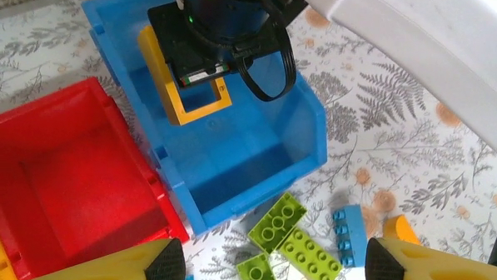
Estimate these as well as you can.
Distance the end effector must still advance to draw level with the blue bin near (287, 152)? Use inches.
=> 10.9 inches in the pointing direction.
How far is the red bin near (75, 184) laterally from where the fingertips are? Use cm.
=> 20.9 centimetres left, more or less.
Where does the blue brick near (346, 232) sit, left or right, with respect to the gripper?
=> Confirmed: right.
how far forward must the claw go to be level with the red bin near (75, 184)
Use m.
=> 0.215 metres ahead.
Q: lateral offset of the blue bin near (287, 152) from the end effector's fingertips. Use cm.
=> 1.9 centimetres right, approximately.
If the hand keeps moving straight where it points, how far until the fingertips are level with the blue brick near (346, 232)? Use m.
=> The blue brick near (346, 232) is 0.197 metres ahead.
